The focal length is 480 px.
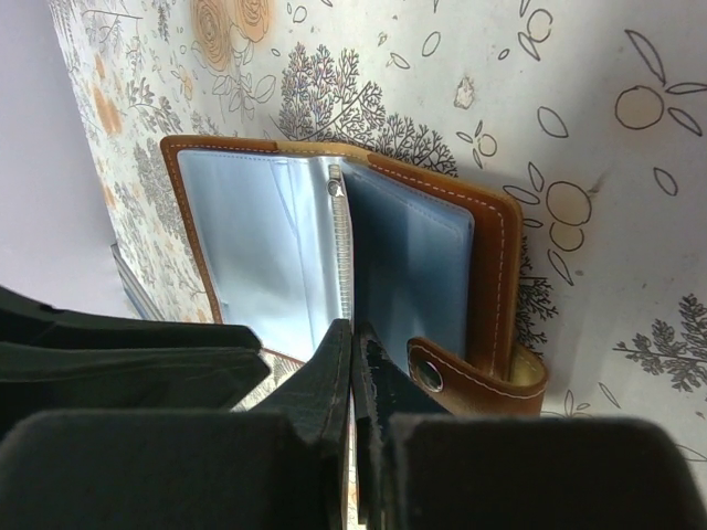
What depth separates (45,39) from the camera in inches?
19.96

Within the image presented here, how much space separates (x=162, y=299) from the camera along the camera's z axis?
512 mm

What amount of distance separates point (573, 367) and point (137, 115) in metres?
0.341

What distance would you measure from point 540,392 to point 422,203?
0.187ft

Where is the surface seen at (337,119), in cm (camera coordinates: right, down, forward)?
(-0.5, -4.9, 16.1)

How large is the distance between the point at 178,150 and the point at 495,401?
14.8cm

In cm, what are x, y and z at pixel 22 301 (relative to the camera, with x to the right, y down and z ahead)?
(-12.5, 1.4, 18.0)

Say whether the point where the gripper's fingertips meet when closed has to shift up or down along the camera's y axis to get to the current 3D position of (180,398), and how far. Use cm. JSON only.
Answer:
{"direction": "down", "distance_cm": 2.7}

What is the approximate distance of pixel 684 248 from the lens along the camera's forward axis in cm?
9.0

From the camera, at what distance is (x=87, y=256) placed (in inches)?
26.02

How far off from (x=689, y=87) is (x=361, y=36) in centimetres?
8.8

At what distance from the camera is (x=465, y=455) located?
0.104 feet

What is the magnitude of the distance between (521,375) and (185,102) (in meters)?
0.230

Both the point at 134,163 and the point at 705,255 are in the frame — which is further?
the point at 134,163

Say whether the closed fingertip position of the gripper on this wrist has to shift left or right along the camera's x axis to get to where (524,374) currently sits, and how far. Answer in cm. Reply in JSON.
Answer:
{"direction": "right", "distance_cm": 4.5}

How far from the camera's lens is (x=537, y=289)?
0.120m

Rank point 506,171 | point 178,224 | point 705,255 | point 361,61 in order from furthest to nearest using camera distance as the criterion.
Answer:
point 178,224 → point 361,61 → point 506,171 → point 705,255

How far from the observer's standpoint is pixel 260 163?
0.171 meters

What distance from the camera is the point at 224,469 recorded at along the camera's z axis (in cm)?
3.1

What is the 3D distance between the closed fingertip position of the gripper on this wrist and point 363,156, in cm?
5.4

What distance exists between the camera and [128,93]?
34.6 centimetres

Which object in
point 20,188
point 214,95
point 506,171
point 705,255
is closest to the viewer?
point 705,255

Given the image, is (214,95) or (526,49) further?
(214,95)

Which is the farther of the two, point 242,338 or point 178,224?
point 178,224

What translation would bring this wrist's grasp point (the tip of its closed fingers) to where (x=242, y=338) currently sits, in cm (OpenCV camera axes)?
(-4.5, 1.0, 4.4)

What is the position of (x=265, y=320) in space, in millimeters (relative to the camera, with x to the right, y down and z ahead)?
(-39, 25, 210)

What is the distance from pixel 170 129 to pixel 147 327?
162mm
